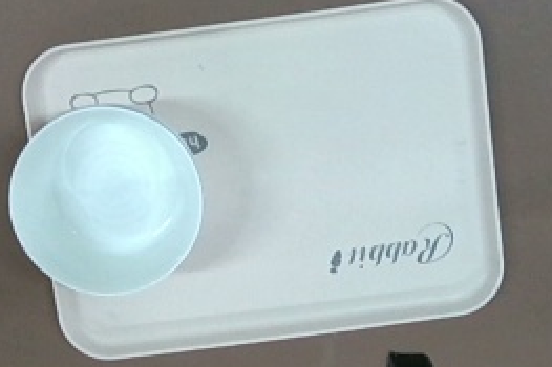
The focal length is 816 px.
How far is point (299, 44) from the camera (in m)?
0.541
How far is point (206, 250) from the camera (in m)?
0.556
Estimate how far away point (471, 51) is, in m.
0.538
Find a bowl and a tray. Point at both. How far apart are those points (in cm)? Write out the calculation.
Bowl: pixel (110, 202), depth ~ 53.8 cm
Tray: pixel (361, 139), depth ~ 54.6 cm
Gap across the image ~ 17.3 cm
Depth gap = 54.6 - 53.8 = 0.8 cm
Straight-line distance = sqrt(gap across the image**2 + depth gap**2) = sqrt(17.3**2 + 0.8**2) = 17.3 cm
